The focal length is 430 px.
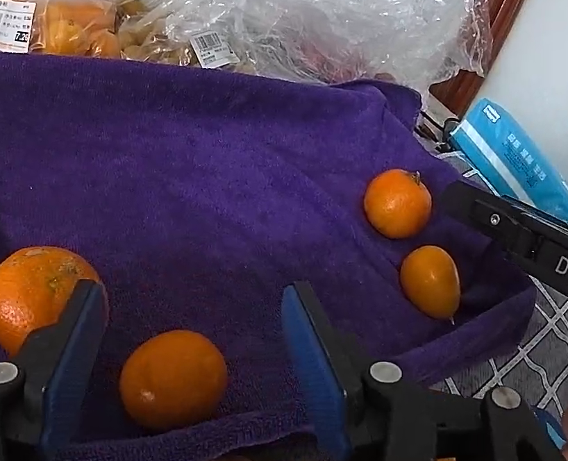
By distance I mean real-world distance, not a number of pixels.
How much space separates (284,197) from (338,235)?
3.8cm

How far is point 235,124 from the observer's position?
0.896ft

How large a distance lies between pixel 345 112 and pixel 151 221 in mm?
192

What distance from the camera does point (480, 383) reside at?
21.4 centimetres

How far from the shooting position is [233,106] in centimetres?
26.9

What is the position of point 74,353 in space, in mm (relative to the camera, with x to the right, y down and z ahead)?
(-44, 28, 82)

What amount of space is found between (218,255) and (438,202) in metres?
0.17

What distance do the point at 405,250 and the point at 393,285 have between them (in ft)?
0.13

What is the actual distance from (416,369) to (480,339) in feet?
0.20

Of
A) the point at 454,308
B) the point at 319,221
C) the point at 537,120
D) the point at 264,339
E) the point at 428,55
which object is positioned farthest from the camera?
the point at 537,120

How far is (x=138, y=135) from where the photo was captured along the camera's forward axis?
226 millimetres

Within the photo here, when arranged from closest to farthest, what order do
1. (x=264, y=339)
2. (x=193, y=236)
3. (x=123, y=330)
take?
(x=123, y=330) < (x=264, y=339) < (x=193, y=236)

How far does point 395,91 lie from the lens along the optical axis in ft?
1.17

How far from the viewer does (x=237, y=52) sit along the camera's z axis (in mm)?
288

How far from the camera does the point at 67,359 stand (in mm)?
77

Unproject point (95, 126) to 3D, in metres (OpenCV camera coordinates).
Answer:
(-0.102, -0.056, 0.211)

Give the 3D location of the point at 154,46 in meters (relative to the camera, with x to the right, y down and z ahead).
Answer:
(-0.083, -0.122, 0.255)

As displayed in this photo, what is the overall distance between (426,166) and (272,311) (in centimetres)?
18.1

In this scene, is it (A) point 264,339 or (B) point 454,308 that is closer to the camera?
(A) point 264,339

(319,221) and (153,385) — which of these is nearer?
(153,385)

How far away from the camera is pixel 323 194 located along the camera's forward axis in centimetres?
25.6

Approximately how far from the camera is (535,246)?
14.3 cm

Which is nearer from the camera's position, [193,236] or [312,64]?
[193,236]
